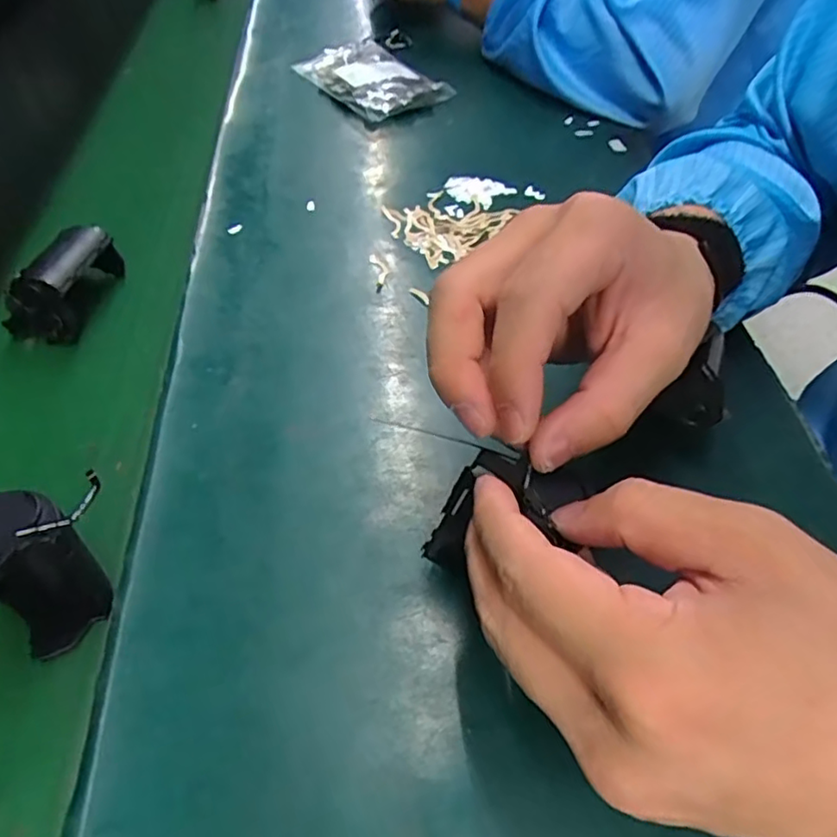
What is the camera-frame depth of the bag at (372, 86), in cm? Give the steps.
Opposite edges: (292, 66), (454, 94)
True size across the view: about 15.9 cm
Apparent size = sqrt((454 - 292)^2 + (94 - 66)^2) = 164 px
Focal length: about 610 px
Depth = focal length * true size / apparent size = 610 * 15.9 / 164 = 59.1 cm
